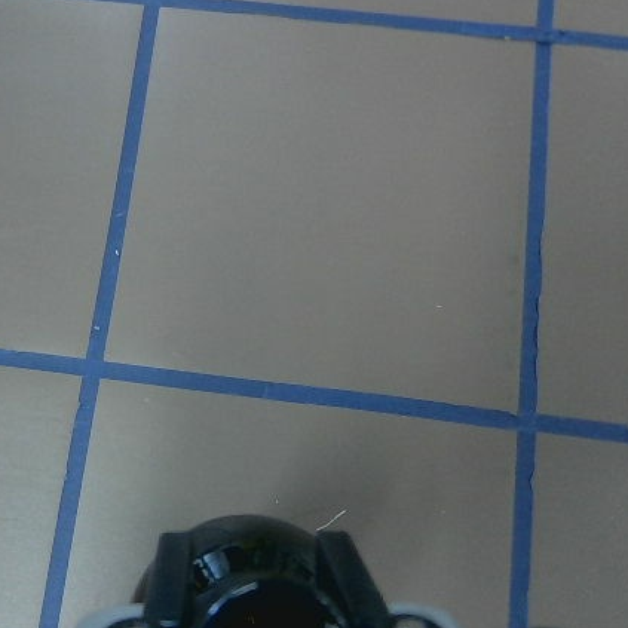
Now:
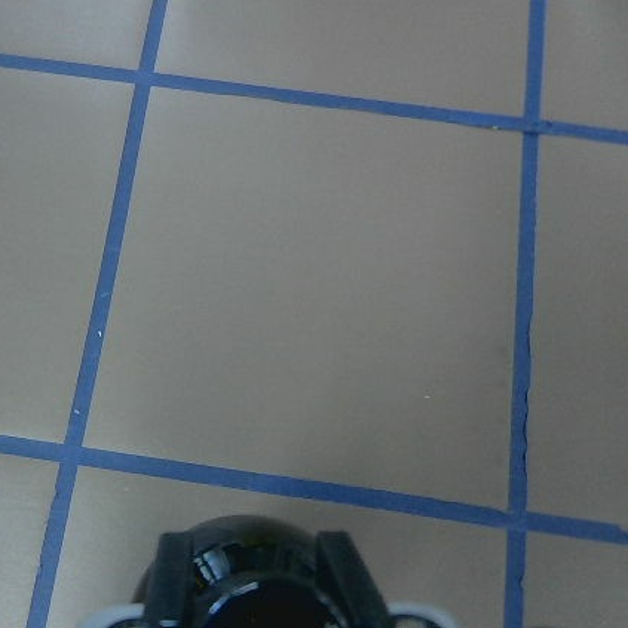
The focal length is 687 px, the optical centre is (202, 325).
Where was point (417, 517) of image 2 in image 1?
[429, 421]
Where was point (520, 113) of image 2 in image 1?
[532, 22]
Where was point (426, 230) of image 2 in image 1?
[438, 143]
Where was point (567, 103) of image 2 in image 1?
[581, 11]
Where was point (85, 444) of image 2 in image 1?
[106, 359]
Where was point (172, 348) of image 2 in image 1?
[188, 264]
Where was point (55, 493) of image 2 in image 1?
[79, 405]
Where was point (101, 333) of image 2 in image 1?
[118, 252]
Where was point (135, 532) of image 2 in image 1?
[157, 440]
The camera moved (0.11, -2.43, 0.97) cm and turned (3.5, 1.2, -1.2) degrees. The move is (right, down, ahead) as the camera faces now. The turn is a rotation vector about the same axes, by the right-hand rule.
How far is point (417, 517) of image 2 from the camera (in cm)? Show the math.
Same point in image 1: (429, 421)
Lens distortion: small
With the camera's turn undone = (429, 421) rotated by (-3.5, -1.2, 1.2) degrees = (413, 468)
Parallax in y = 468 - 517 = -49 px
Pixels from centre = 468 - 325 = 143 px
Depth = (focal length * move down - pixels from centre * move ahead) / parallax = (687 * (-2.43) - 143 * 0.97) / (-49) = (-1669.41 - 138.71) / (-49) = -1808.12 / (-49) = 36.9 cm
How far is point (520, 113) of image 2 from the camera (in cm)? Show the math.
Same point in image 1: (532, 22)
Lens distortion: small
With the camera's turn undone = (532, 22) rotated by (-3.5, -1.2, 1.2) degrees = (512, 80)
Parallax in y = 80 - 113 = -33 px
Pixels from centre = 80 - 325 = -245 px
Depth = (focal length * move down - pixels from centre * move ahead) / parallax = (687 * (-2.43) - (-245) * 0.97) / (-33) = (-1669.41 - (-237.65)) / (-33) = -1431.76 / (-33) = 43.4 cm
